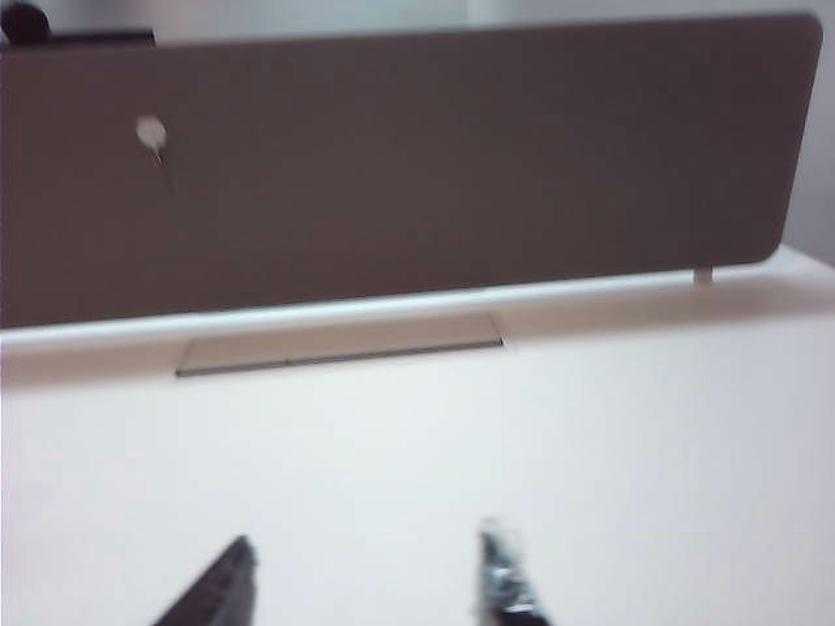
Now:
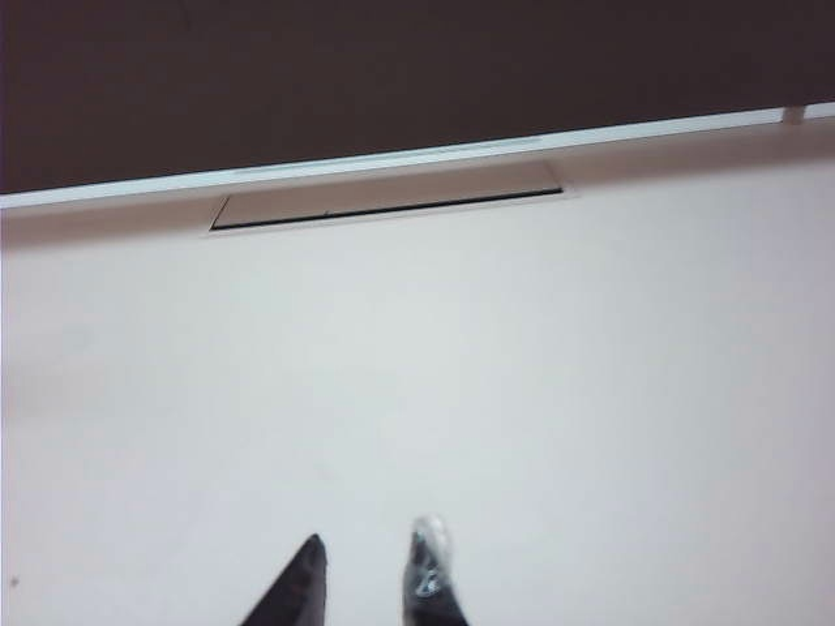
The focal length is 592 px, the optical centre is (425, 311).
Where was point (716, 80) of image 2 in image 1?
[634, 249]
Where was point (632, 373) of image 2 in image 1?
[563, 536]
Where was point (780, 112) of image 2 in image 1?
[691, 275]
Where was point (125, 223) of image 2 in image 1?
[89, 367]
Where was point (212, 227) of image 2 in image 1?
[175, 373]
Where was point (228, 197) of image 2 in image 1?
[190, 343]
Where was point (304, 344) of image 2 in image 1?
[262, 503]
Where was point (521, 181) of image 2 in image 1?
[467, 333]
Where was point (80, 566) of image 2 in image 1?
out of view
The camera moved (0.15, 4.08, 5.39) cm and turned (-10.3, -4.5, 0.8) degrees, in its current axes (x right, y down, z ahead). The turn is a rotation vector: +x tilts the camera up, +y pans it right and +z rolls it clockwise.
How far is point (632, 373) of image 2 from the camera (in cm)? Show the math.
In image 1: (563, 536)
Lens distortion: small
Without the rotation = (563, 536) rotated by (10.3, 4.5, -0.8) degrees = (607, 422)
Shift in y = 422 - 373 = 49 px
Pixels from centre = 422 - 311 = 111 px
Depth = (focal length × move down - pixels from centre × move ahead) / shift = (592 × 4.08 - 111 × 5.39) / 49 = (2415.36 - 598.29) / 49 = 1817.07 / 49 = 37.1 cm
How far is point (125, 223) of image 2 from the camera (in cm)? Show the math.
In image 1: (89, 367)
Lens distortion: small
Without the rotation = (89, 367) rotated by (10.3, 4.5, -0.8) degrees = (148, 264)
Shift in y = 264 - 223 = 41 px
Pixels from centre = 264 - 311 = -47 px
Depth = (focal length × move down - pixels from centre × move ahead) / shift = (592 × 4.08 - (-47) × 5.39) / 41 = (2415.36 - (-253.33)) / 41 = 2668.69 / 41 = 65.1 cm
